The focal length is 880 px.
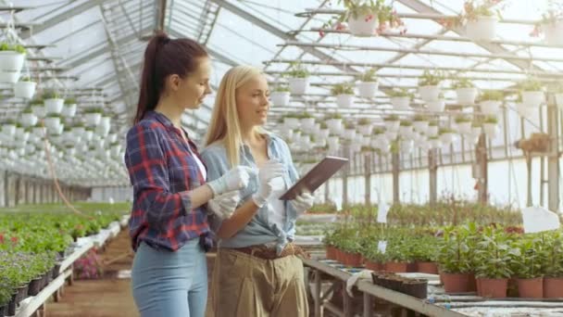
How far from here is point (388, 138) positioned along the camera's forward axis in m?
15.7

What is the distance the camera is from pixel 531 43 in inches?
362

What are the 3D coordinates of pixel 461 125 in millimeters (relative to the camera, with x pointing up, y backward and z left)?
(512, -13734, -2807)

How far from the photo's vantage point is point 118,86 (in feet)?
70.5

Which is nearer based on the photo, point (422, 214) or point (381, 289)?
point (381, 289)

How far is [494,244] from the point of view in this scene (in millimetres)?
3738

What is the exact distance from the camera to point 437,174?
21656 millimetres

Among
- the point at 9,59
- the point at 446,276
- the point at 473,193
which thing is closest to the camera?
the point at 446,276

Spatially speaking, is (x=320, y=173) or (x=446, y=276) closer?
(x=320, y=173)

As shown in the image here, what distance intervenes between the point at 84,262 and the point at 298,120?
19.0ft

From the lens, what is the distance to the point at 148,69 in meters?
2.19

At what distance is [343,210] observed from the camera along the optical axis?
10.4 meters

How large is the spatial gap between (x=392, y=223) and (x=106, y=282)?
4.07 m

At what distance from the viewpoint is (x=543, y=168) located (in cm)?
1362

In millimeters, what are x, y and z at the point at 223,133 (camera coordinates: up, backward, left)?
(68, -2445, 161)

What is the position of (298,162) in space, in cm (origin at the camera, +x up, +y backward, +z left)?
(-13, -2745, -53)

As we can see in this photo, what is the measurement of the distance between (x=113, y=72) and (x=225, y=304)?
17736 millimetres

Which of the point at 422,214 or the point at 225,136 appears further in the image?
the point at 422,214

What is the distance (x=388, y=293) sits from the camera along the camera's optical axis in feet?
13.2

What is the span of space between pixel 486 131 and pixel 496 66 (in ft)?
4.47

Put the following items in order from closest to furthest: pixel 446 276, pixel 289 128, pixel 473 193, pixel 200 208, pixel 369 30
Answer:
pixel 200 208 < pixel 446 276 < pixel 369 30 < pixel 289 128 < pixel 473 193

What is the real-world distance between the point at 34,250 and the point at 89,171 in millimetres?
37373

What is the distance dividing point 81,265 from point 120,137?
20.1 m
